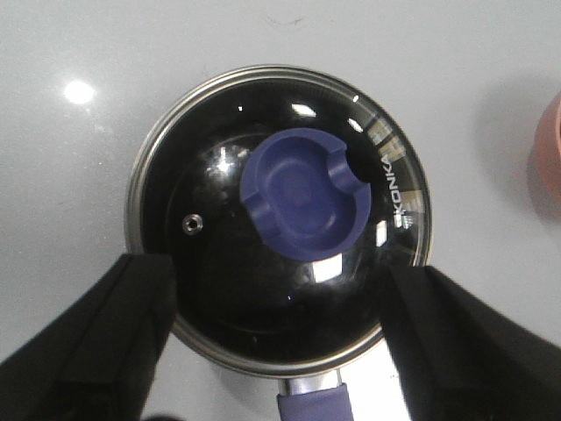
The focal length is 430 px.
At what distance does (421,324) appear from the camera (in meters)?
0.090

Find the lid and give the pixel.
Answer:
[220, 290]

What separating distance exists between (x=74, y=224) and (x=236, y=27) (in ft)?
0.666

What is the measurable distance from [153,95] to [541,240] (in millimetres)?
340

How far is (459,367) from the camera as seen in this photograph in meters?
0.080

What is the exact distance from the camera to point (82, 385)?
0.071 metres

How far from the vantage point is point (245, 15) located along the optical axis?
37.1 cm

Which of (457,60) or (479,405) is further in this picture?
(457,60)

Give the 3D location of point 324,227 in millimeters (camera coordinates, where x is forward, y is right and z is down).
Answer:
(196, 20, 16)

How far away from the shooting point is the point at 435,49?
15.58 inches

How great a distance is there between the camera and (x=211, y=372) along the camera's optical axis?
0.994 ft

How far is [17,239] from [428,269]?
29.1 cm

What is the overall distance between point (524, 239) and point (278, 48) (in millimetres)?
261

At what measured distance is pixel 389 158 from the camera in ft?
0.853

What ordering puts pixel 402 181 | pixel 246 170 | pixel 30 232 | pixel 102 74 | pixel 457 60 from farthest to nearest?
1. pixel 457 60
2. pixel 102 74
3. pixel 30 232
4. pixel 402 181
5. pixel 246 170

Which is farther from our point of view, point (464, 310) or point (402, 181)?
point (402, 181)

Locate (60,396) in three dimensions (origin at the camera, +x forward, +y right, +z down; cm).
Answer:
(7.1, -3.6, 3.3)

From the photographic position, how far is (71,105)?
1.075ft
